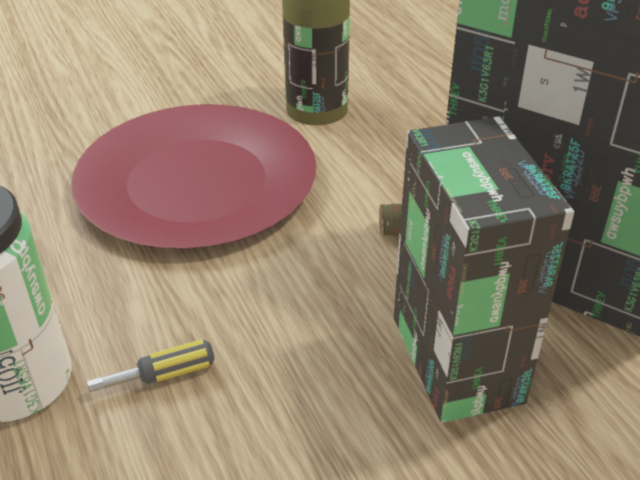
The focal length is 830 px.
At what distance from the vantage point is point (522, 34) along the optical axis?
517 millimetres

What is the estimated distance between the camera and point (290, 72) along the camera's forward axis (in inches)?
31.13

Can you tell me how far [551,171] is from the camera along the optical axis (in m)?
0.56

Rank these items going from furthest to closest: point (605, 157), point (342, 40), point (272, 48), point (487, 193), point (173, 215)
point (272, 48)
point (342, 40)
point (173, 215)
point (605, 157)
point (487, 193)

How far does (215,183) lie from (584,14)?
36.1 centimetres

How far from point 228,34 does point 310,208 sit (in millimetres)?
339

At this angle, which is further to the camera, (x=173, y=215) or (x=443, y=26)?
(x=443, y=26)

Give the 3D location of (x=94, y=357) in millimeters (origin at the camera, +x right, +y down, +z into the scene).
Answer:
(-160, 83, 589)

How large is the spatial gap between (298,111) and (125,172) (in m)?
0.18

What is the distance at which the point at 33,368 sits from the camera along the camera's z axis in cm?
52.5

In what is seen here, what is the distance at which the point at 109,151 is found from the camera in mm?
762

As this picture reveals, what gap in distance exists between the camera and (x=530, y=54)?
20.55 inches

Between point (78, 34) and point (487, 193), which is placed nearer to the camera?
point (487, 193)

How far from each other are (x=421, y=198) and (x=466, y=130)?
5.0 cm

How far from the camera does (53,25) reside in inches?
38.69

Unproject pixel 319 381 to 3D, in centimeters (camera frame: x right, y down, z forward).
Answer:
(0.0, 9.7, 57.1)

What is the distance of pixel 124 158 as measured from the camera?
29.92 inches

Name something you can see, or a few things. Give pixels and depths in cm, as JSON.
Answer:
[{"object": "screwdriver", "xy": [162, 365], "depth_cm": 56.0}, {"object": "plate", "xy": [193, 176], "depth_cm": 74.6}]
